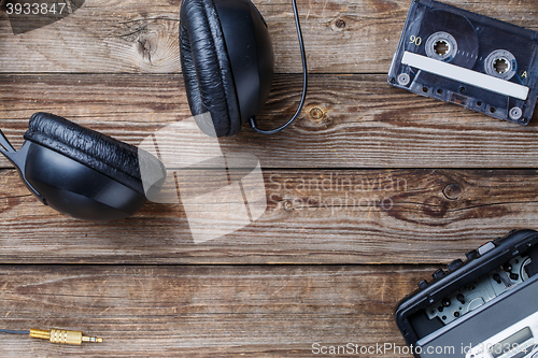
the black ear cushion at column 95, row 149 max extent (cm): 8.7
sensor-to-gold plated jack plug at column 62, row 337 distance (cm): 31.0
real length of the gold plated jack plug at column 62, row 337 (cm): 5.3
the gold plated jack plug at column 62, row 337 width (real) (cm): 1.0
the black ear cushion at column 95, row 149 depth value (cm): 25.1
